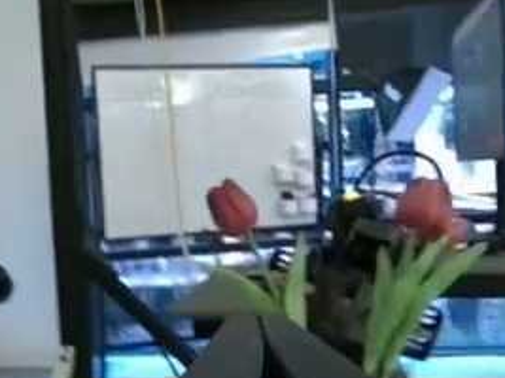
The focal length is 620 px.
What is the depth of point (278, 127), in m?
3.369
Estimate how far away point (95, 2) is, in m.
3.568
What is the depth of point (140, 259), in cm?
342.8
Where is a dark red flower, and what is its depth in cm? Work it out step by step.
Position in the image: (229, 203)
Endpoints: (220, 183), (245, 234)
Size in the image = √((245 - 220)² + (234 - 183)²) = 57 px
Actual size ≈ 4.7 cm
Distance = focal length × actual size / size in the image = 620 × 4.7 / 57 = 51.1 cm
